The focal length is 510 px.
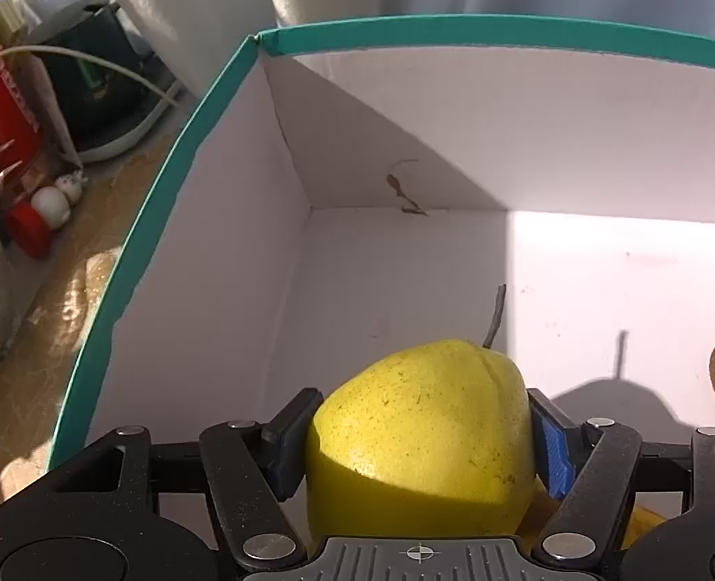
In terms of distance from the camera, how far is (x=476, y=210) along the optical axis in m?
0.250

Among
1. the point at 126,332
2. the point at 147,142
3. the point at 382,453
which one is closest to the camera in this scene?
the point at 382,453

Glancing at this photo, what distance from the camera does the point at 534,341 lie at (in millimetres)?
208

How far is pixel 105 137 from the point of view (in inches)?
13.84

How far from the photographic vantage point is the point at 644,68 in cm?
16.0

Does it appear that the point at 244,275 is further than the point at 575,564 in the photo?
Yes

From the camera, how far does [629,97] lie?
17.3 cm

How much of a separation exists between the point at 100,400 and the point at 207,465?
2.06 inches

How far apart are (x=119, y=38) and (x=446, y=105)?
0.964 feet

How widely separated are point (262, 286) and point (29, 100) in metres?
0.258

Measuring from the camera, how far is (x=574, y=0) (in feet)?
0.949

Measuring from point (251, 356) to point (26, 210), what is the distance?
0.223 metres

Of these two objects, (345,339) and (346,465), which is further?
(345,339)

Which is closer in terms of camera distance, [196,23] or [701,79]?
[701,79]

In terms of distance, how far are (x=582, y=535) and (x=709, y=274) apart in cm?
20.8

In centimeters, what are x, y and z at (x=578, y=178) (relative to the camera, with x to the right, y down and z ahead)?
(10.2, -5.2, 21.7)

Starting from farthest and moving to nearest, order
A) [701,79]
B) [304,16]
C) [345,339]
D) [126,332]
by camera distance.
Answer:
1. [304,16]
2. [345,339]
3. [701,79]
4. [126,332]

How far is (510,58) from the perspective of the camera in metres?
0.174

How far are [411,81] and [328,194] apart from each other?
8.3cm

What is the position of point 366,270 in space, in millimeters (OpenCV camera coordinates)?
(4, -9, 243)

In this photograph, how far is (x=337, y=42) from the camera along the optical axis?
0.183m

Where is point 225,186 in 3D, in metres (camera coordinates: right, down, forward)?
(-0.049, -0.038, 0.180)

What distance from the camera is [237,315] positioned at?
7.65 inches
